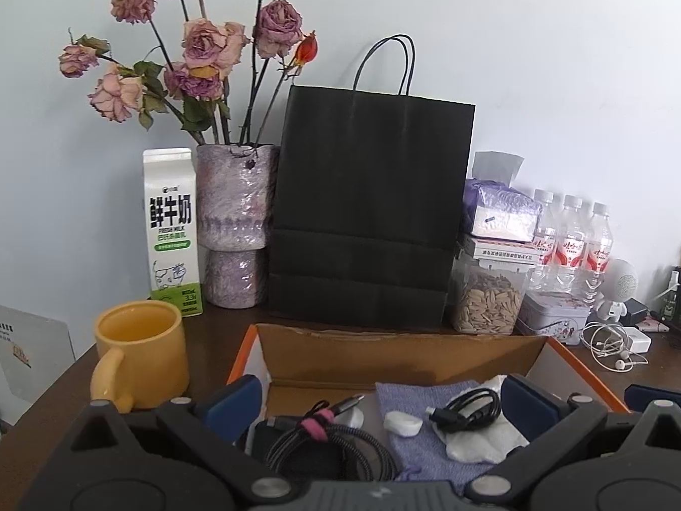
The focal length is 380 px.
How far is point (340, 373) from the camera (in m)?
0.380
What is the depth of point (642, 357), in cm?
51.5
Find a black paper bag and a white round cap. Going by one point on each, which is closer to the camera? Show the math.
Black paper bag: at (369, 211), depth ≈ 49.8 cm
White round cap: at (403, 424), depth ≈ 25.7 cm
Depths: 25.7 < 49.8
Closer to the camera: white round cap
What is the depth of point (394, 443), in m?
0.247
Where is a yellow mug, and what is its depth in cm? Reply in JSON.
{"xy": [138, 352], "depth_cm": 27.7}
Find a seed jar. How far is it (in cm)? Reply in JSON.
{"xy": [488, 297], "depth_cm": 53.0}
